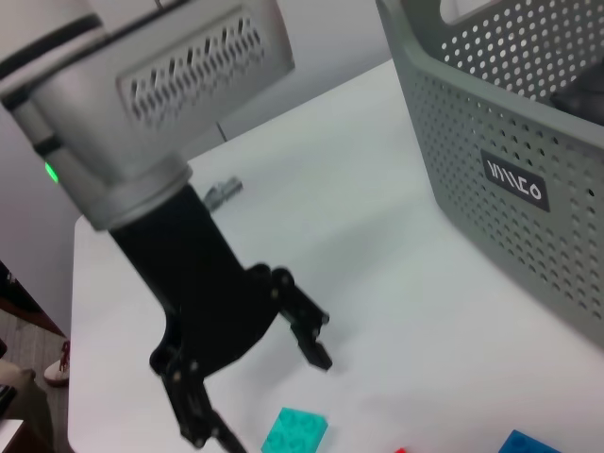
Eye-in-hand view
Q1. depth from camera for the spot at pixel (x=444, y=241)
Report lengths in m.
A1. 0.452

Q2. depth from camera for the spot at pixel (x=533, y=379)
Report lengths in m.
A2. 0.334

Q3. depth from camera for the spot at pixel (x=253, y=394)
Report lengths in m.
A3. 0.402

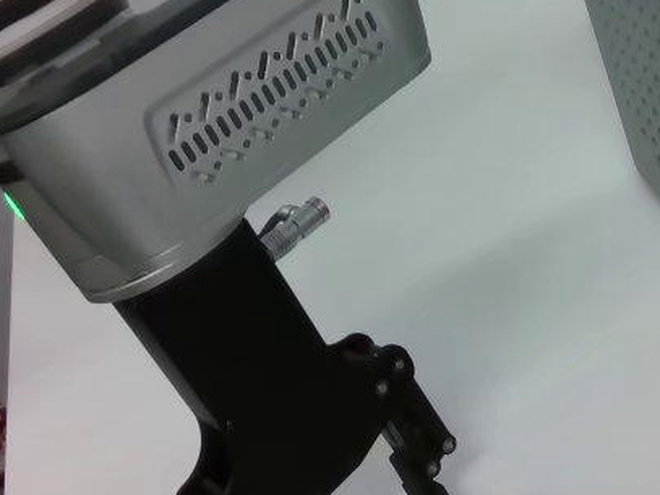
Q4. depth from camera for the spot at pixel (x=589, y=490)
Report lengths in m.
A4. 0.354

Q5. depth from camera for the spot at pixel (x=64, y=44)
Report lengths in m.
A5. 0.259

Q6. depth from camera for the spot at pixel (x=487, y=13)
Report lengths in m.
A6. 0.680

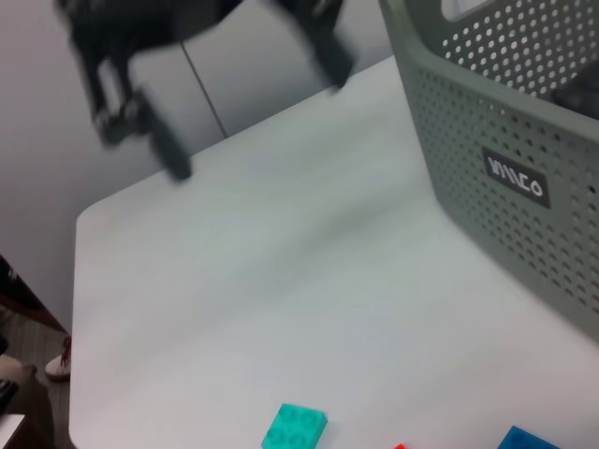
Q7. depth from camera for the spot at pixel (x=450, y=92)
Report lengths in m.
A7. 0.339

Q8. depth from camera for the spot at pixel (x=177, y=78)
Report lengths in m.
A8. 0.765

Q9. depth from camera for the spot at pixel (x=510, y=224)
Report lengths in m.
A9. 0.349

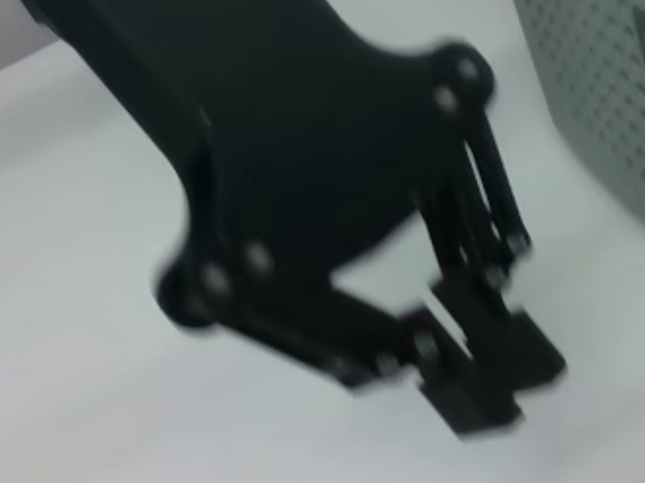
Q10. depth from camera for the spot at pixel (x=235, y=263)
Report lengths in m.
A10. 0.247

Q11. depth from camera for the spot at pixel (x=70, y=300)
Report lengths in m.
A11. 0.534

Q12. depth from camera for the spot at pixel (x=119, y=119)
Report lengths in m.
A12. 0.644

